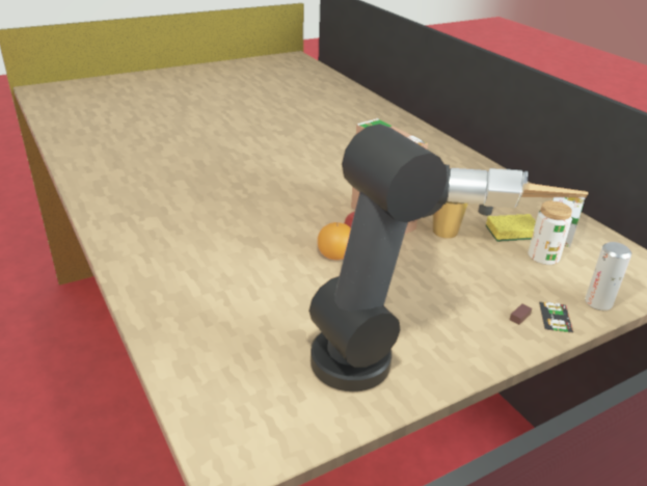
- For this image, determine the depth of the block at (520, 314). Use m.
- 1.19 m.
- Tell me if the jar at (550, 233) is nearer to the camera than 0.7 m. Write 1 for yes and 0 for no.
- 0
- In this picture, how far from the camera is the can at (608, 275)? Use m.
- 1.19 m.
- Where along the depth axis is the card at (556, 317), counting from the camera? Use m.
- 1.21 m.
- Tell me whether the surface at (345, 194) is closer to the camera than the surface at (335, 228). Write 1 for yes and 0 for no.
- 0
